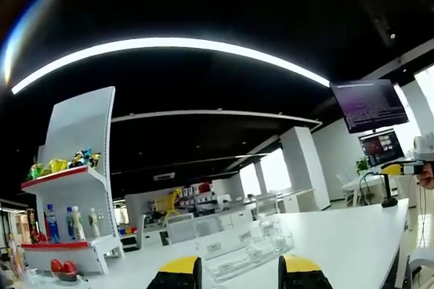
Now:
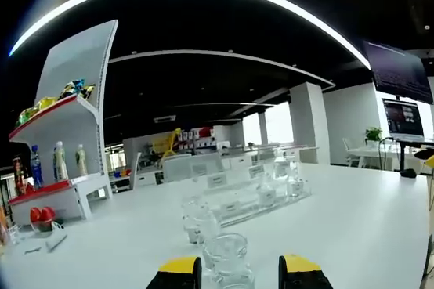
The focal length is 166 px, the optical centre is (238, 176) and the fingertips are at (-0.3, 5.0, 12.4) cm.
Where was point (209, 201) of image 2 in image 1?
[209, 264]
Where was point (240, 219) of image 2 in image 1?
[234, 274]
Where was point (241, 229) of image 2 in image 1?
[235, 282]
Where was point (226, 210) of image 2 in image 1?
[222, 269]
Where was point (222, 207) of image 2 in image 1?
[219, 268]
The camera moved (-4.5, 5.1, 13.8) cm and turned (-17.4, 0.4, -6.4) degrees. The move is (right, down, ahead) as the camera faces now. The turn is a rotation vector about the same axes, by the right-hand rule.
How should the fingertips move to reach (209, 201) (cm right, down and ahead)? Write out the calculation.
In image 1: (209, 264)
Lens distortion: too large to triangulate
Depth ≈ 38.0 cm
Right of the camera ≈ -6.8 cm
Down from the camera ≈ 5.8 cm
Offset = (right, down, depth) - fingertips = (-6.8, 5.8, 38.0) - (-0.3, 5.0, 12.4) = (-6.5, 0.8, 25.6) cm
Would closing now pinch that exact spot? no
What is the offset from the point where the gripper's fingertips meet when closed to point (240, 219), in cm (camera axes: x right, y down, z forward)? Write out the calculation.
In image 1: (234, 274)
Lens distortion: too large to triangulate
Depth ≈ 38.5 cm
Right of the camera ≈ 0.5 cm
Down from the camera ≈ 10.2 cm
Offset = (right, down, depth) - fingertips = (0.5, 10.2, 38.5) - (-0.3, 5.0, 12.4) = (0.8, 5.2, 26.1) cm
Would closing now pinch that exact spot? no
